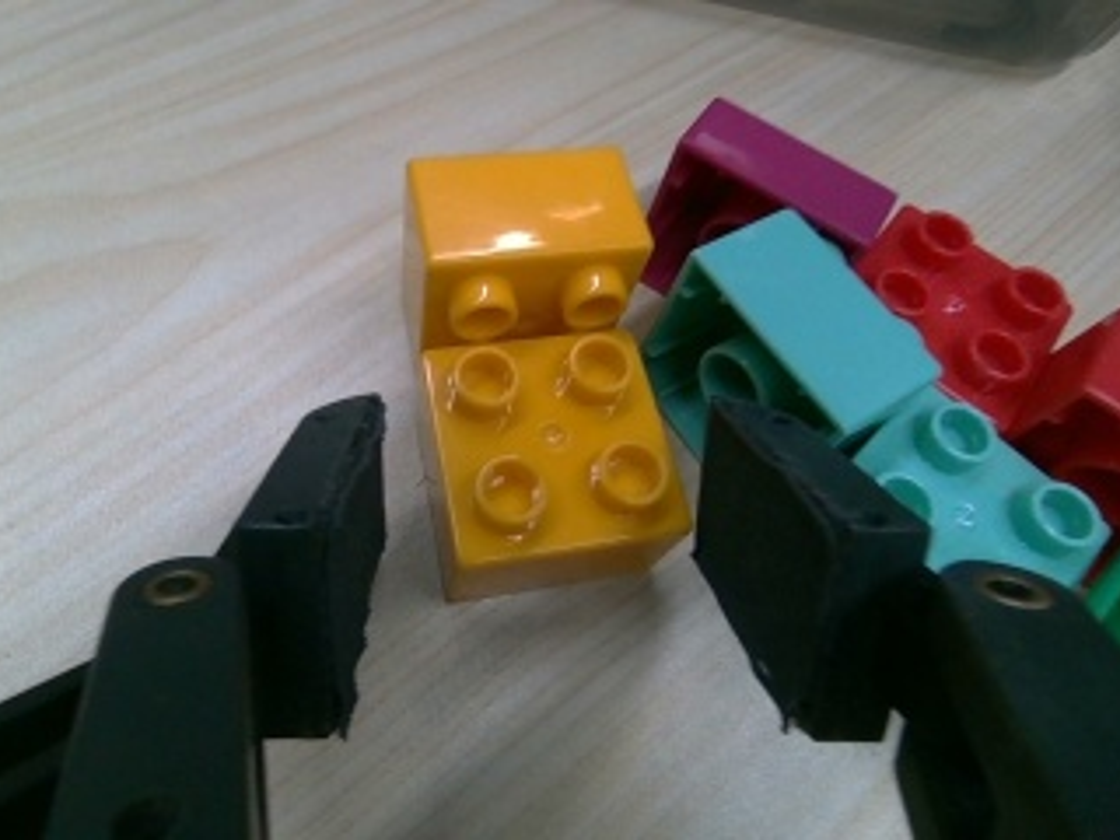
Prompt: If crop_x is updated from the yellow brick @ (526,236)'s center x to the teal toy brick @ (775,337)'s center x, does the crop move toward the right or left?
A) right B) left
Response: A

Prompt: Tallying items from right to left across the image, does the yellow brick @ (526,236) get tallied before the teal toy brick @ (775,337)?
A) yes B) no
Response: B

